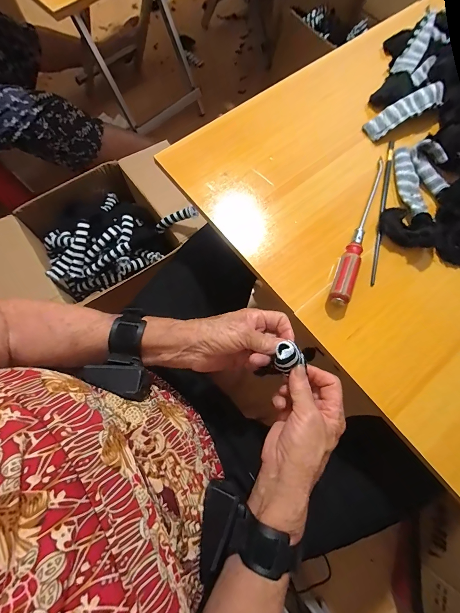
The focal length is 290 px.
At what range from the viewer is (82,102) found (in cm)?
113.7

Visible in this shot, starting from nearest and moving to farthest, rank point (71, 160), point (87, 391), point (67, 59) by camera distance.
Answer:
point (87, 391) < point (71, 160) < point (67, 59)

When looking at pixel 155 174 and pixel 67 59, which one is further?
pixel 67 59

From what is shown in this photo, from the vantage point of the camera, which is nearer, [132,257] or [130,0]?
[132,257]

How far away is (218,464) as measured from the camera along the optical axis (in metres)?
0.347

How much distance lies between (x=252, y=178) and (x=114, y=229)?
365 mm

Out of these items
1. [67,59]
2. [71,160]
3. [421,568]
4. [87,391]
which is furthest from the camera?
[67,59]

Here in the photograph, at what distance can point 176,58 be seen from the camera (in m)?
1.172

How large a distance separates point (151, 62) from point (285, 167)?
3.984ft

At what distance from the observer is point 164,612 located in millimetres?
200

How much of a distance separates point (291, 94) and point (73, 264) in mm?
519

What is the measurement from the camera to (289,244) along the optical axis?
38.9 cm

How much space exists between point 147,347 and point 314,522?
1.294 ft

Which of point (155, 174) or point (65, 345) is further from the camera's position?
point (155, 174)

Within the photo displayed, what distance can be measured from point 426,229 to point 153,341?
14.60 inches

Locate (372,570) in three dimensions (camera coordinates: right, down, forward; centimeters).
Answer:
(34.2, 63.6, 70.7)

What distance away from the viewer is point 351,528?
43.4 centimetres

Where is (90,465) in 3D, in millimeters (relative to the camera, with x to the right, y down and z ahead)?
(-103, 117, 215)

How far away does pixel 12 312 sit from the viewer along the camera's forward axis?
309mm

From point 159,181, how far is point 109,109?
71.9cm

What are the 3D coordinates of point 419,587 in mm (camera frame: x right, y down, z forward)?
(399, 592, 619)

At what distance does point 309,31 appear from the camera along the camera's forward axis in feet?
2.996

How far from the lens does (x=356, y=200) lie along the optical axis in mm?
409
